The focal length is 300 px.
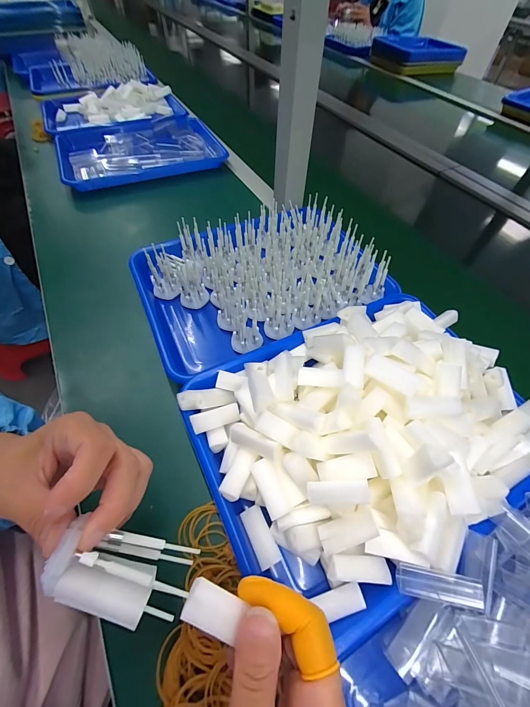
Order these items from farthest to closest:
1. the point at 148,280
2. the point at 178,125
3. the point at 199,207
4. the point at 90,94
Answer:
1. the point at 90,94
2. the point at 178,125
3. the point at 199,207
4. the point at 148,280

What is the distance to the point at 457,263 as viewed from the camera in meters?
1.309

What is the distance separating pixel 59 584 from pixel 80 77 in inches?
48.94

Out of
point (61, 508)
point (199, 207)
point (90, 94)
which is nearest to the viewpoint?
point (61, 508)

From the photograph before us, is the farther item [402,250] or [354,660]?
[402,250]

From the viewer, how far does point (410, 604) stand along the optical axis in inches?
9.07

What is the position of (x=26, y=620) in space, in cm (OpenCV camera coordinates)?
(-18.8, 21.1, 25.6)

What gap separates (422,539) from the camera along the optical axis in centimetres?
22.1

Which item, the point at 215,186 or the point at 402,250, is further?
the point at 402,250

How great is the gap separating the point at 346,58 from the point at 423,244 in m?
0.993

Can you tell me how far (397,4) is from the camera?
1464 millimetres

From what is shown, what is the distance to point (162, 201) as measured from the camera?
0.596m

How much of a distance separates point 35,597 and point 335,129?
1.321 meters

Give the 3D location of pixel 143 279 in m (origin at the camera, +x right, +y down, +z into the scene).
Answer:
(-0.172, -0.106, 0.429)

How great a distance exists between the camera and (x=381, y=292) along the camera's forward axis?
0.420 meters

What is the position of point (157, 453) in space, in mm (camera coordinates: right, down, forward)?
(-113, 104, 327)

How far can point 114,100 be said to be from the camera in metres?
0.816

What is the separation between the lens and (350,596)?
9.20 inches

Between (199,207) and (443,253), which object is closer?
(199,207)

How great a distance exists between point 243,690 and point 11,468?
0.176 metres

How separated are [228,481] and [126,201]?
59.1cm

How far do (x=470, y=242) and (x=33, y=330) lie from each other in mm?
1688

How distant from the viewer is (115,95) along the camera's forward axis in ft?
2.712
